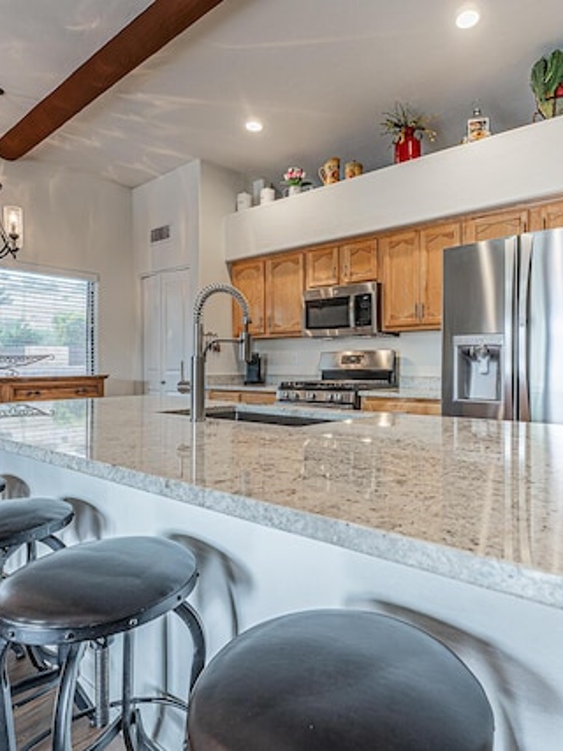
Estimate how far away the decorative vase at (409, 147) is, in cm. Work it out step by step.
Edge pixels: (407, 126), (407, 161)
Actual span ≈ 26.2 cm
Span in the image = 161 - 126 = 35 px
Focal length ≈ 500 px
Depth = focal length · actual span / span in the image = 500 · 26.2 / 35 = 374.3 cm
